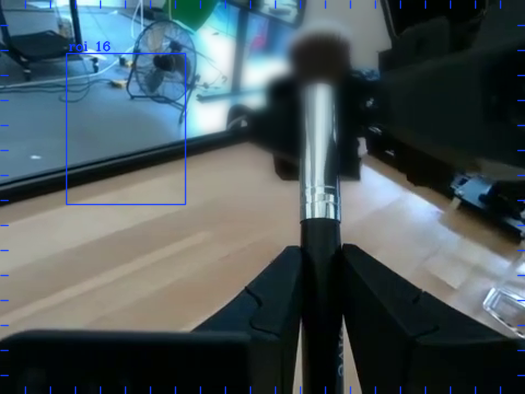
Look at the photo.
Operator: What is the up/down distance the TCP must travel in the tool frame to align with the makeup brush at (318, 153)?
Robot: Up 33 millimetres.
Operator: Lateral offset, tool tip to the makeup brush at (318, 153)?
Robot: Right 2 millimetres.
